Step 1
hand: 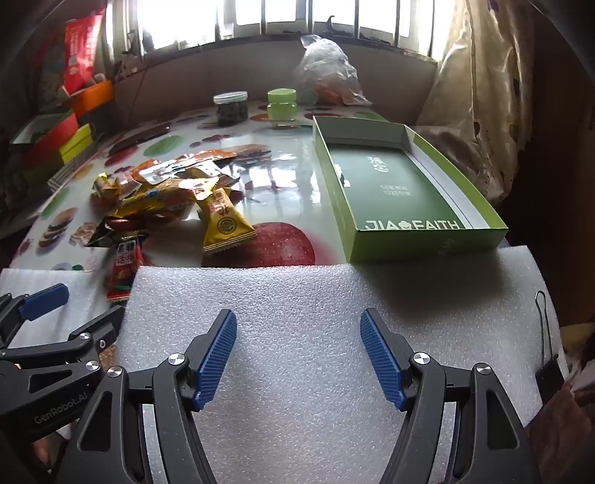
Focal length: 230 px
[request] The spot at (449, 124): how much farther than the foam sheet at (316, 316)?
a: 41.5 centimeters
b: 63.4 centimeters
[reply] a: 41.5 centimeters
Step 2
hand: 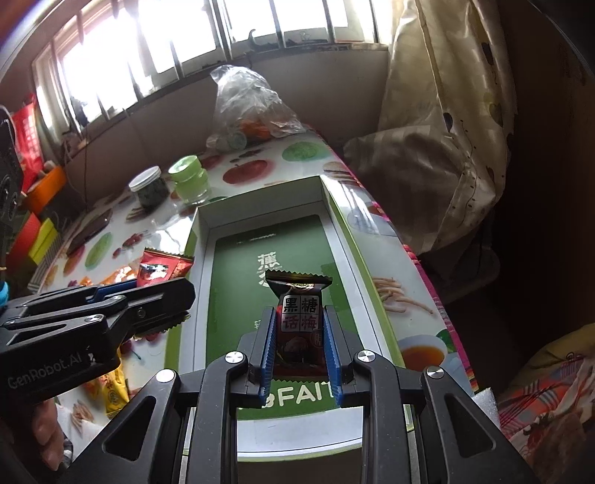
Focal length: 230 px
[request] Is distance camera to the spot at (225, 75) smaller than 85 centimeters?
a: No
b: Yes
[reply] b: Yes
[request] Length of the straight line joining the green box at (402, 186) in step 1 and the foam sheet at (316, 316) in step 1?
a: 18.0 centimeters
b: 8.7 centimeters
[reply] a: 18.0 centimeters
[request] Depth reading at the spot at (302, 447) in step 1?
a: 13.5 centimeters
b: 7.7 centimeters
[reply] b: 7.7 centimeters
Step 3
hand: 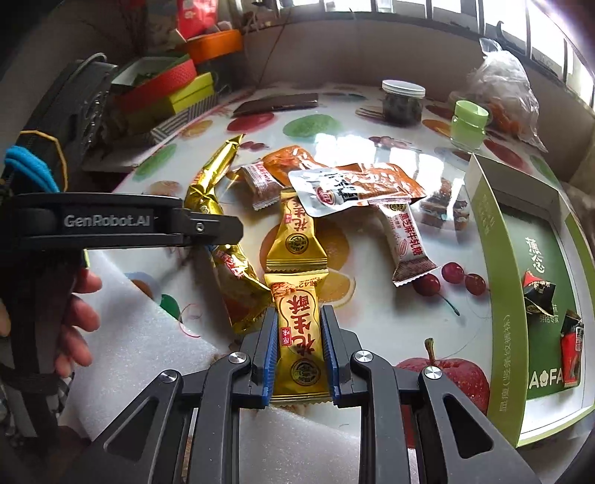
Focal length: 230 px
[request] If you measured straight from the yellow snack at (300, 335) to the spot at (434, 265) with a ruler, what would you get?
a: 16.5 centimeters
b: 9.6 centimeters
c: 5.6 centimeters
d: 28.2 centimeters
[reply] b: 9.6 centimeters
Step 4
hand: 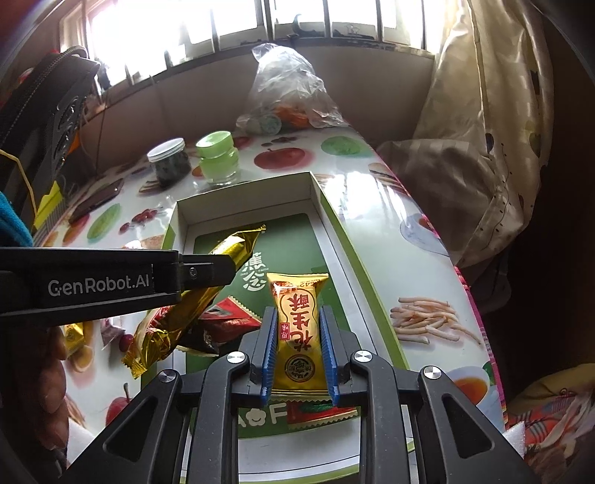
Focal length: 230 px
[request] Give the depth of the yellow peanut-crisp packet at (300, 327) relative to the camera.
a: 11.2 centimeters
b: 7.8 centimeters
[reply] a: 11.2 centimeters
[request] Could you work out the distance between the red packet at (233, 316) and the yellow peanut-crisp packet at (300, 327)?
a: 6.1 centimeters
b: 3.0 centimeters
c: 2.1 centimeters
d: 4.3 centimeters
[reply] a: 6.1 centimeters
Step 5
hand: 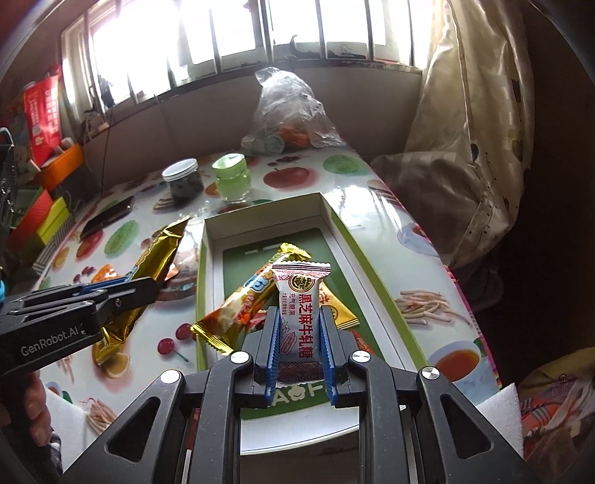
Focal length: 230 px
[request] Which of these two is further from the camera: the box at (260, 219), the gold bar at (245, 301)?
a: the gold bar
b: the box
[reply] b: the box
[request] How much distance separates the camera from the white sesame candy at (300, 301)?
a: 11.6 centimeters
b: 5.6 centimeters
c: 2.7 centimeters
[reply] a: 11.6 centimeters
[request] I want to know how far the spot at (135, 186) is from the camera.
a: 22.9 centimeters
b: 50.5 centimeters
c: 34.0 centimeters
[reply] b: 50.5 centimeters
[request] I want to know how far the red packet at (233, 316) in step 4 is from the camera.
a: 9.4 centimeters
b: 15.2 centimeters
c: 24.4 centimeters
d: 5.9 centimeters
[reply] b: 15.2 centimeters
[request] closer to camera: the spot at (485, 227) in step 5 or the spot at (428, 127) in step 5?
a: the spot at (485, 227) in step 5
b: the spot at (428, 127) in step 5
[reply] a: the spot at (485, 227) in step 5
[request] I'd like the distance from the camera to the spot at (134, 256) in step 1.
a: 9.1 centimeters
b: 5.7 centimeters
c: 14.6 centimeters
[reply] c: 14.6 centimeters
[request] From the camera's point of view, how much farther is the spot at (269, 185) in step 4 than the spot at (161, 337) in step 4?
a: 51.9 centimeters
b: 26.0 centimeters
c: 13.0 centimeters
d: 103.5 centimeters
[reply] c: 13.0 centimeters
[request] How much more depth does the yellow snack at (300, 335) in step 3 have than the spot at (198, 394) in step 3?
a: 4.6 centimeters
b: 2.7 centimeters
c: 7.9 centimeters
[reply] a: 4.6 centimeters
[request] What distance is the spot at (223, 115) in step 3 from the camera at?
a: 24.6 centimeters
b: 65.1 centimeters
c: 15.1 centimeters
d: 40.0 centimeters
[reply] d: 40.0 centimeters
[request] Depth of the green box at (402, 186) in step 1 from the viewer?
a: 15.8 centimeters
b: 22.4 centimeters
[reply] b: 22.4 centimeters
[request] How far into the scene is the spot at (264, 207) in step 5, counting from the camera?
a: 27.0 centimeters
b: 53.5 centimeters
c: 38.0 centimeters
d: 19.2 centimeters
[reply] a: 27.0 centimeters
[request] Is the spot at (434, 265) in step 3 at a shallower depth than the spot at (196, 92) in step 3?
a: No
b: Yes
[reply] b: Yes
